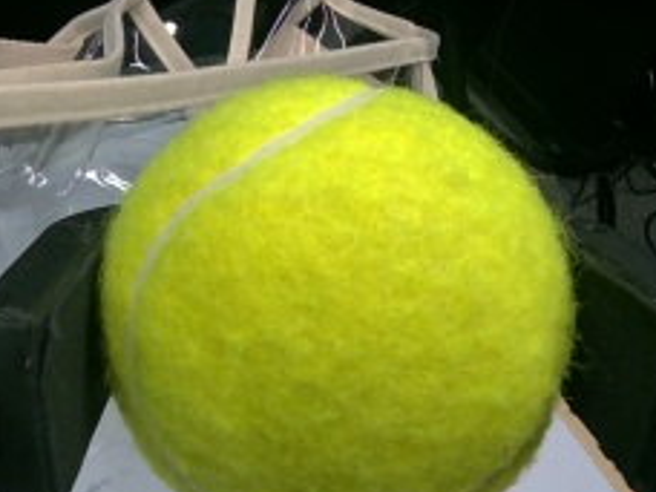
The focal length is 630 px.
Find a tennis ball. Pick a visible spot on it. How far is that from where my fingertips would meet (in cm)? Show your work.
Where the fingertips would meet: pixel (321, 248), depth ≈ 11.2 cm
Tennis ball: pixel (338, 300), depth ≈ 6.6 cm
Ahead = object depth - fingertip depth = 6.6 - 11.2 = -4.6 cm
Right of the fingertips ≈ -0.2 cm
Down from the fingertips ≈ 0.3 cm
Total distance = √(ahead² + right² + down²) = √((-4.6)² + (-0.2)² + 0.3²) = 4.6 cm
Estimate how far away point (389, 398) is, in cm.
6.7
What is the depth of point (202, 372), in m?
0.071
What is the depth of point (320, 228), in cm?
6.7
